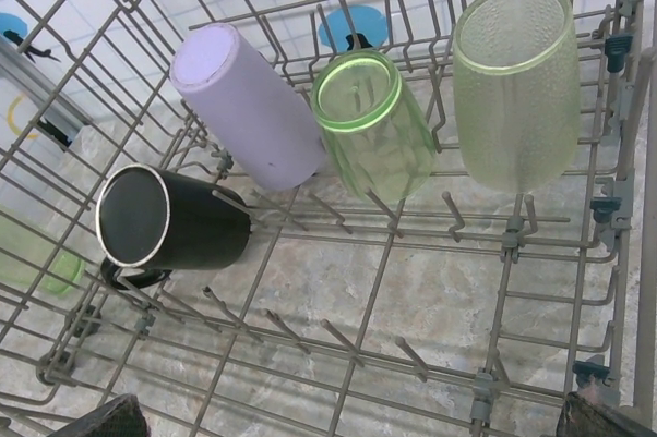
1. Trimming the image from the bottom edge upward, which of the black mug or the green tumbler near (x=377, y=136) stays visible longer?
the green tumbler
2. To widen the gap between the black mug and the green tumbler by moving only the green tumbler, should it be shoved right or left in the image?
right
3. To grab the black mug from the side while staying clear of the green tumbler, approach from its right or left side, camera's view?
left
